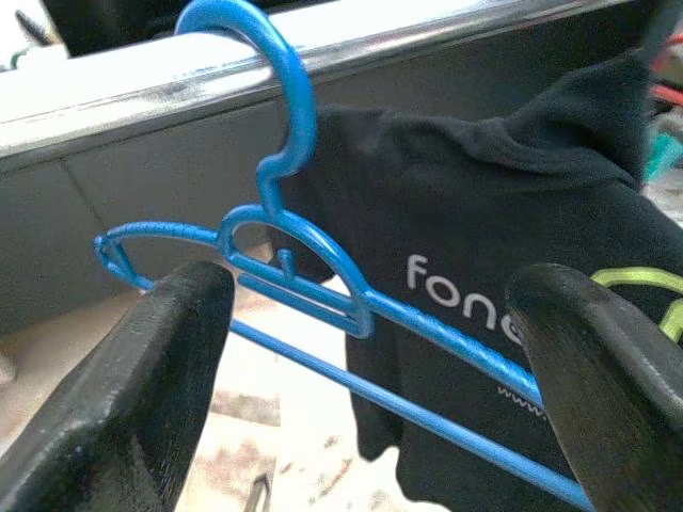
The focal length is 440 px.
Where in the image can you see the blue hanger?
[308,287]

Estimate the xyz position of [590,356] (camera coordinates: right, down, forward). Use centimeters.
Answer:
(4.0, 1.7, 7.1)

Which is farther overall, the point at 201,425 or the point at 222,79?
the point at 222,79

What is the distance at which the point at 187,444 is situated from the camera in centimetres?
7.3

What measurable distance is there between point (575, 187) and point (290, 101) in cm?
16.0

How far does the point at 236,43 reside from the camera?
4.97 inches

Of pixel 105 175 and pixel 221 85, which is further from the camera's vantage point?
pixel 105 175

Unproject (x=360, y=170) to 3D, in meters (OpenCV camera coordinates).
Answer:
(0.010, -0.057, 0.291)

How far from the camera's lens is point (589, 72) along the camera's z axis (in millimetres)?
183

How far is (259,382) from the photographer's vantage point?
3.216ft

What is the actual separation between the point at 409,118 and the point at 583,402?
0.21 m

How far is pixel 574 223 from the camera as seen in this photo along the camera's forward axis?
22.1 centimetres

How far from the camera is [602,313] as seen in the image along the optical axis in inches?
2.83

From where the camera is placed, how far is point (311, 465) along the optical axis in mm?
857

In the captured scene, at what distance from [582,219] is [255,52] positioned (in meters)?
0.18

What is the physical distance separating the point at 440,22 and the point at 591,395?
128 mm

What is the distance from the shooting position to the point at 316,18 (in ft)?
0.45

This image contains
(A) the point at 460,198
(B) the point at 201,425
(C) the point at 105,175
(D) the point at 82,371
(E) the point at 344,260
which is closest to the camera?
(D) the point at 82,371
